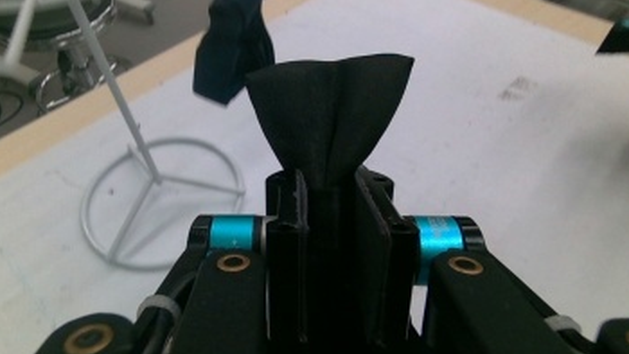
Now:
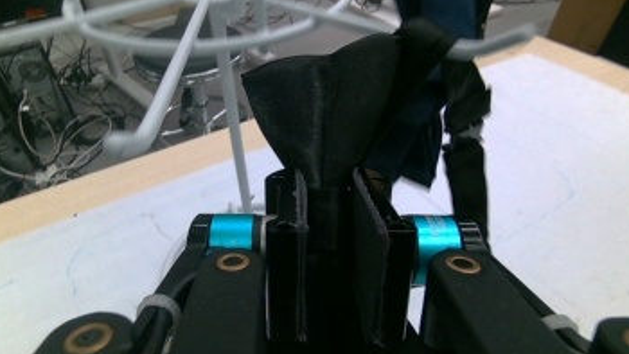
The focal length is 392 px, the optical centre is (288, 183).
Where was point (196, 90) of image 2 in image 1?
[72, 52]
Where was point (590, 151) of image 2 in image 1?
[422, 45]
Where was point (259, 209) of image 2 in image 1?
[157, 144]
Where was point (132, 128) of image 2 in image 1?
[9, 106]
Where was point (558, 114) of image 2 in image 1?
[397, 18]
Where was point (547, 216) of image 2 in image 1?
hidden
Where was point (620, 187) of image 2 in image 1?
[443, 70]
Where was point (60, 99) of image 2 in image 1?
out of view
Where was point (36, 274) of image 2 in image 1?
out of view
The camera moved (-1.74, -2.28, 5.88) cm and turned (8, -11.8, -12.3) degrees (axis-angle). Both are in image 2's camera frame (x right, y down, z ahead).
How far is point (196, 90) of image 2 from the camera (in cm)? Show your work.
In image 1: (72, 52)
Lens distortion: small
Corrected for the turn = (72, 52) rotated by (-8, 11.8, 12.3) degrees = (196, 88)
Parallax in y = 88 - 90 = -2 px, too small to triangulate
Depth ~ 129.6 cm
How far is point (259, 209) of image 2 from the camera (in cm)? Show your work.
In image 1: (157, 144)
Lens distortion: small
Corrected for the turn = (157, 144) rotated by (-8, 11.8, 12.3) degrees = (247, 182)
Parallax in y = 182 - 209 = -27 px
Pixels from centre = 182 - 183 = -1 px
Depth = (focal length * move down - pixels from centre * move ahead) / parallax = (392 * (-2.28) - (-1) * 5.88) / (-27) = (-893.76 - (-5.88)) / (-27) = -887.88 / (-27) = 32.9 cm
